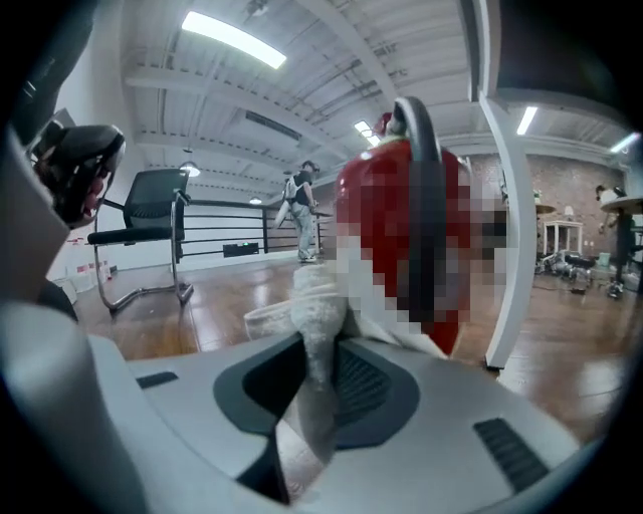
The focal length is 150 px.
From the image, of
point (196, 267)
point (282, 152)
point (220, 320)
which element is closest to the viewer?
point (220, 320)

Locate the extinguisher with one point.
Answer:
(387, 200)

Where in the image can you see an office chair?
(151,236)

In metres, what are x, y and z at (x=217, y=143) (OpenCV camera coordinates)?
(-2.785, -3.006, 3.030)

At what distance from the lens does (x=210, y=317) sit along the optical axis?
0.602 m

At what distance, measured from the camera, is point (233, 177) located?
208.63 inches

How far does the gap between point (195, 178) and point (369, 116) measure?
6.419 m

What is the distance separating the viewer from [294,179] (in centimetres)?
224.6

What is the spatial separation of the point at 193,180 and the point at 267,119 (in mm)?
4680

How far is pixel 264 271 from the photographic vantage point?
1.681 metres

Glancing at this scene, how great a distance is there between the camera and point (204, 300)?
2.589 ft

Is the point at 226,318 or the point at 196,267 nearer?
the point at 226,318

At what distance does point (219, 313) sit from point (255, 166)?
226.74 inches

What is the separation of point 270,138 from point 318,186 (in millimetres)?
2917

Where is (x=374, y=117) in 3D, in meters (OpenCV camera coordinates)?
(1.198, -3.116, 2.636)

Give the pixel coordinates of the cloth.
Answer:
[315,300]

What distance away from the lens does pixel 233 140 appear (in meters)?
3.099

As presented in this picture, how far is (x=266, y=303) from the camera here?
2.591 feet

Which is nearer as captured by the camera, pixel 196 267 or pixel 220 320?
pixel 220 320

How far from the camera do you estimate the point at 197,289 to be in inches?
38.59
